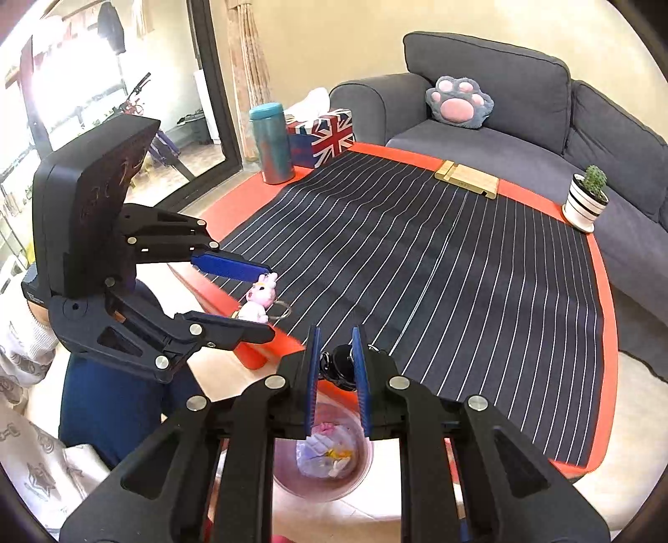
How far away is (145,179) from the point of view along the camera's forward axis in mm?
1907

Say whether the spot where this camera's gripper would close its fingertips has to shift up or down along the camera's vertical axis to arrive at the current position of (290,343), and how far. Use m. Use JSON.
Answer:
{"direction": "down", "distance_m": 0.039}

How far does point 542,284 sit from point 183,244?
40.7 cm

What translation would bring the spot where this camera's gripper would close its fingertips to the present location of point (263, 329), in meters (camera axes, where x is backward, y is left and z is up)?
(-0.018, 0.043, 0.001)

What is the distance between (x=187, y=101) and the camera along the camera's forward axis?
2110mm

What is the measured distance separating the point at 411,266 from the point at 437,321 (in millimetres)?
82

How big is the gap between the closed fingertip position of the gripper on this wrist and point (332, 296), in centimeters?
16.3

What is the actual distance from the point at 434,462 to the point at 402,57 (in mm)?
1378

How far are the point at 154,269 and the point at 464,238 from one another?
4.401ft

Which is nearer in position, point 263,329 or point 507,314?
point 263,329

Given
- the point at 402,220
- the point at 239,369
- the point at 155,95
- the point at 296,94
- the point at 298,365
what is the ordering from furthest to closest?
the point at 155,95, the point at 296,94, the point at 239,369, the point at 402,220, the point at 298,365

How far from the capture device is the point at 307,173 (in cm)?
50.6

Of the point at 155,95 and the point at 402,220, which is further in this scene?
the point at 155,95

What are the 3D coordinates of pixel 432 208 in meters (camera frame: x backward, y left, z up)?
(-0.393, -0.162, 0.102)

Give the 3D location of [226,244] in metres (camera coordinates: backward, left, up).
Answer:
(-0.374, 0.166, 0.041)

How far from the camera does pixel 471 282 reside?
0.29 meters

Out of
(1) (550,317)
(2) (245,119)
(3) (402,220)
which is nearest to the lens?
(1) (550,317)

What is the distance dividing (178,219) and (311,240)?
8.16 inches

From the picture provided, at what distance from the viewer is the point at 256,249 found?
1.181ft

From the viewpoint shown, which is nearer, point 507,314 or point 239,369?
point 507,314

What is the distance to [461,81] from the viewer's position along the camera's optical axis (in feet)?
2.38

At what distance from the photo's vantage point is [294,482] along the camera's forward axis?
392mm

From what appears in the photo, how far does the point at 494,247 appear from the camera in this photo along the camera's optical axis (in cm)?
32.1

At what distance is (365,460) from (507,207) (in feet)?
1.78

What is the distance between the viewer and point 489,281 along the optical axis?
0.28 metres

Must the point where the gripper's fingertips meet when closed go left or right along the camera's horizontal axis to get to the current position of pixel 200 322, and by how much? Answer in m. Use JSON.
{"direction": "left", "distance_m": 0.076}

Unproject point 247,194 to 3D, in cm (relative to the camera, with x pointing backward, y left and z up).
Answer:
(-47.6, 17.2, 15.3)
